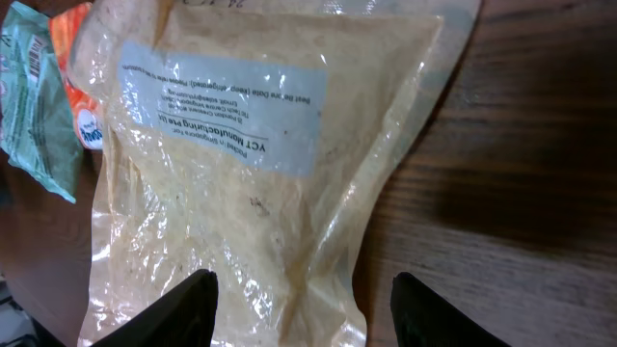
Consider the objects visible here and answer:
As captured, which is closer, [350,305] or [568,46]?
[568,46]

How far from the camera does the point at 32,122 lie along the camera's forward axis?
0.22 m

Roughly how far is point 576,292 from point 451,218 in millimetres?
40

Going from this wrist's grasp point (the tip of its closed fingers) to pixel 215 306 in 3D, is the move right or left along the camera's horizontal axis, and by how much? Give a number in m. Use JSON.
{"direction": "left", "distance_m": 0.028}

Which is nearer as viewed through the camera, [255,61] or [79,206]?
[255,61]

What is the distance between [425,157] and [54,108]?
24.5cm

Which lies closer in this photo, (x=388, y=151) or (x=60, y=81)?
(x=388, y=151)

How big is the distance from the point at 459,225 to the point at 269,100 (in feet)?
0.25

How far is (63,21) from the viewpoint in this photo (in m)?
0.16

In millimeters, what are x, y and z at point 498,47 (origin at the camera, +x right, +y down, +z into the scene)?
(55, -35, 88)

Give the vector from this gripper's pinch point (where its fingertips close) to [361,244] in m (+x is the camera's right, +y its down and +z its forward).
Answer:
(0.023, -0.004, 0.037)

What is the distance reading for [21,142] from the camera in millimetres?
228

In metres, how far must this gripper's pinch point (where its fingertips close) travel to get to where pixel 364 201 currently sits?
0.04

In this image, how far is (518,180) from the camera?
94 mm

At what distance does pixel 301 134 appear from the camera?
0.335ft

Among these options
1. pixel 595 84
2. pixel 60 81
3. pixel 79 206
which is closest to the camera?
pixel 595 84

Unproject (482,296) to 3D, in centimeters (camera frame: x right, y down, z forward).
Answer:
(6.3, 4.4, 11.0)

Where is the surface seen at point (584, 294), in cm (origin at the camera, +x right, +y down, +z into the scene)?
(8.3, 3.7, 9.3)

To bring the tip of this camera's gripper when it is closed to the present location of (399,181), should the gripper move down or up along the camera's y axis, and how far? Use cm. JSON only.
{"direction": "up", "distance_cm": 3.1}

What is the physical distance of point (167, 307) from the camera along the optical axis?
2.67 inches

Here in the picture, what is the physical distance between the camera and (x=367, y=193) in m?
0.12

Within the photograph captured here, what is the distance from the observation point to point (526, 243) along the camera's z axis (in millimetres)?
98

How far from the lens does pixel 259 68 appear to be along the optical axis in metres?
0.10

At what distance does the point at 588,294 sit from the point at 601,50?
69 millimetres

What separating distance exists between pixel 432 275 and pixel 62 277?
0.48 metres

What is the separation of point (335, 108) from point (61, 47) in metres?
0.17

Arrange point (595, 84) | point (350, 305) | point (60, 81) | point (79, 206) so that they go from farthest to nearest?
point (79, 206) → point (60, 81) → point (350, 305) → point (595, 84)
